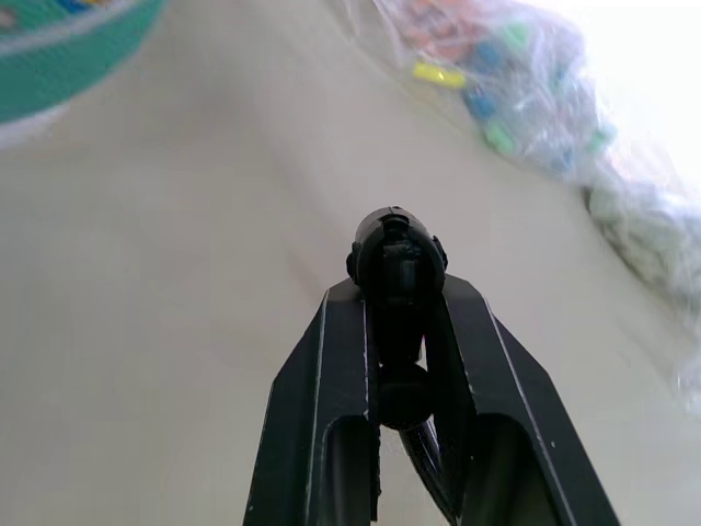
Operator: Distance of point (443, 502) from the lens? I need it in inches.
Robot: The camera is 3.1 inches from point (443, 502).
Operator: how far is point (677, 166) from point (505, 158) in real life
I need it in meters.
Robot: 0.341 meters
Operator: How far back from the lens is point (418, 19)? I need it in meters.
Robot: Depth: 0.396 meters.
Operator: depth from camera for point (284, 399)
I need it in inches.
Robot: The depth is 2.5 inches.
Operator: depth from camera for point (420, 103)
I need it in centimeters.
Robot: Roughly 36.2 centimeters from the viewpoint.
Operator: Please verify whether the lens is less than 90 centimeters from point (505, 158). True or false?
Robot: true
